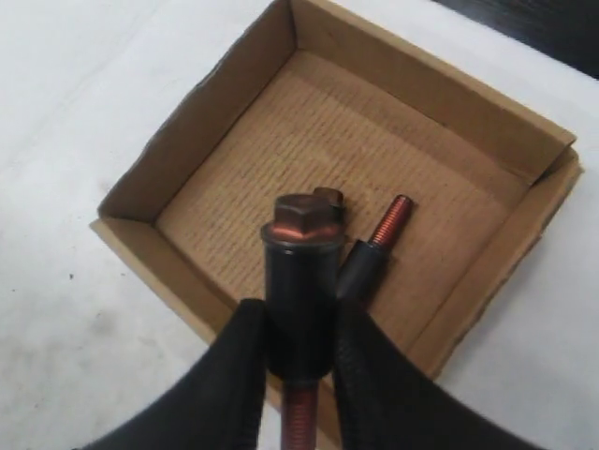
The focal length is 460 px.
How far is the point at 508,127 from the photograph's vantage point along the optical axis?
0.200 m

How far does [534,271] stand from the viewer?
0.681 ft

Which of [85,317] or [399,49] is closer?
[399,49]

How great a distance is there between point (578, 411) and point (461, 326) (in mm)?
66

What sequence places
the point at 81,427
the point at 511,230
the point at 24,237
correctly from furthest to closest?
the point at 24,237
the point at 81,427
the point at 511,230

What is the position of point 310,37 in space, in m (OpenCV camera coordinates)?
(0.005, -0.090, 0.250)

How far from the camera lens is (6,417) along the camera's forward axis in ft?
0.783

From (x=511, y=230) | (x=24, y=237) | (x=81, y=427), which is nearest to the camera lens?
(x=511, y=230)

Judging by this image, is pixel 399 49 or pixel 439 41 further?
pixel 439 41

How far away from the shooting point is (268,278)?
4.27 inches

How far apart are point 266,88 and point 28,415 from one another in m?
0.213

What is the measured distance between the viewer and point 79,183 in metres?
0.269

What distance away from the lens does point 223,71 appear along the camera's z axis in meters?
0.233

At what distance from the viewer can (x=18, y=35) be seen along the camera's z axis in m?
0.311

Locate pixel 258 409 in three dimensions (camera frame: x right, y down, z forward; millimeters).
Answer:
(-9, 45, 102)

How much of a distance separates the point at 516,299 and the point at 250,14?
0.215 m

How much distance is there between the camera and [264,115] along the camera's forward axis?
0.257 meters

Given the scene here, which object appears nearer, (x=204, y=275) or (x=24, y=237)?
(x=204, y=275)

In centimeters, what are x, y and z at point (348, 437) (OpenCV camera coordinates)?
(1.0, 4.9, 9.7)

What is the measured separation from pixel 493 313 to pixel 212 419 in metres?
0.172

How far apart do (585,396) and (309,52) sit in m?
0.213

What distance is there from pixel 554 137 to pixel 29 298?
27.2 cm

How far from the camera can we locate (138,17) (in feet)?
0.969
